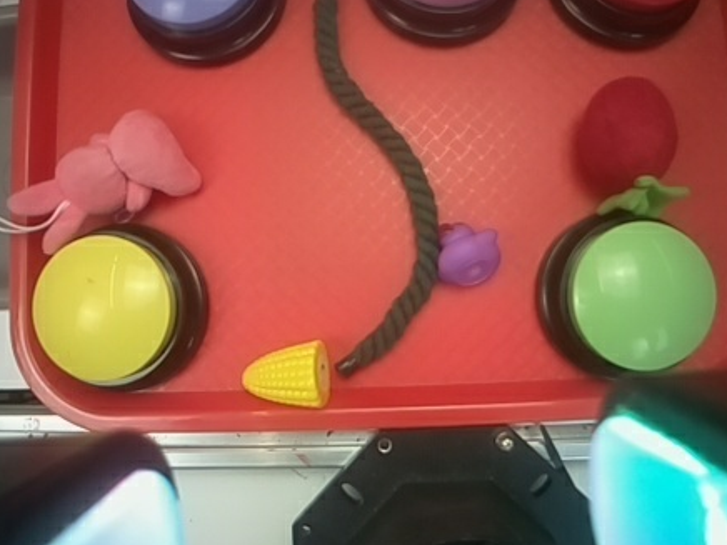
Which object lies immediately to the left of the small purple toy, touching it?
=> The dark twisted rope
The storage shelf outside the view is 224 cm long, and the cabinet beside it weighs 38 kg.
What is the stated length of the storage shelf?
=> 224 cm
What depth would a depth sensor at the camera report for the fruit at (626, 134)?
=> 9.9 inches
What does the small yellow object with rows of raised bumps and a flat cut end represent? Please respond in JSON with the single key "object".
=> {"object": "corn cob"}
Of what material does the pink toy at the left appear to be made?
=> The pink toy appears to be made of soft fabric.
